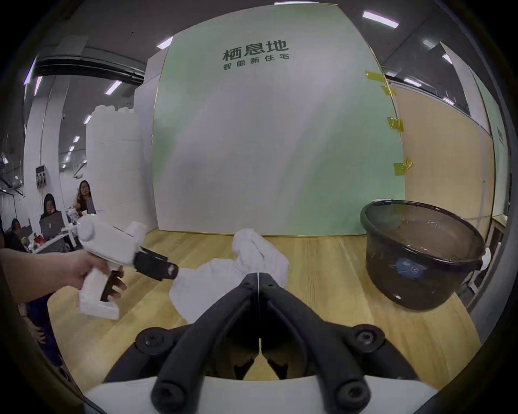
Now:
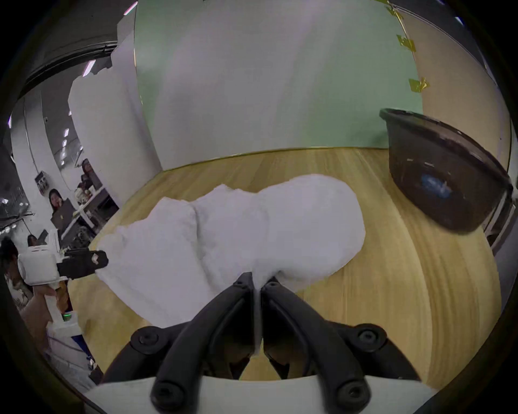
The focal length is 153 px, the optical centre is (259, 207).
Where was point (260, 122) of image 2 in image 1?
[256, 207]
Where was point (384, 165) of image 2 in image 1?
[362, 254]
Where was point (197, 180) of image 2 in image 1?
[192, 251]
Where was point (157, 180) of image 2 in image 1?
[153, 237]
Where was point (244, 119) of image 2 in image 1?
[242, 202]
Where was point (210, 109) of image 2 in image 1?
[213, 186]
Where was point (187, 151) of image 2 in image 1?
[186, 217]
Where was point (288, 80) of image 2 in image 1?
[285, 172]
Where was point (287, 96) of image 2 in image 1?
[283, 186]
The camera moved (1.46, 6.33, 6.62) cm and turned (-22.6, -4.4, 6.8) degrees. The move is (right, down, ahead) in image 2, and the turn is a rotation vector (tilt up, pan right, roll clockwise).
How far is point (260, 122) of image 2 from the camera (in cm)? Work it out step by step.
In image 1: (256, 207)
Lens distortion: too large to triangulate
Depth ≈ 46.3 cm
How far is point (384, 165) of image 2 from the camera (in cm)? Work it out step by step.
In image 1: (362, 254)
Lens distortion: too large to triangulate
Depth ≈ 31.9 cm
